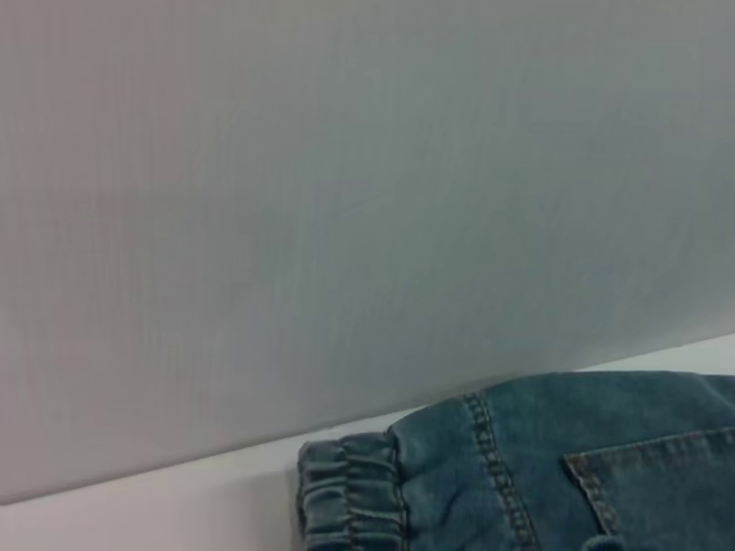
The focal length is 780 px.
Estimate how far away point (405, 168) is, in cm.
29.3
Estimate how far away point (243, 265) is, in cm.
29.6
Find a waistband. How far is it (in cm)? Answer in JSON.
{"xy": [354, 493], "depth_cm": 34.7}
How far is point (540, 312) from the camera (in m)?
0.391
